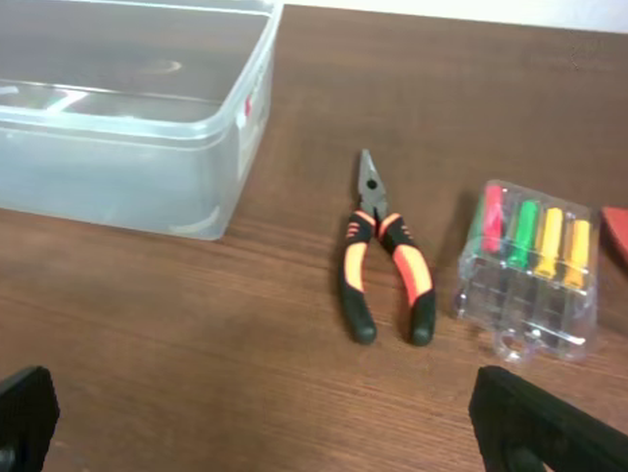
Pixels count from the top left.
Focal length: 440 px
**Between the container located at (527, 267) and the image centre, which has the smaller pixel x-coordinate, the centre or the object?**
the centre

**To slide the container located at (527, 267) toward the centre of the photo, which side of it should you push on, right or left?**
right

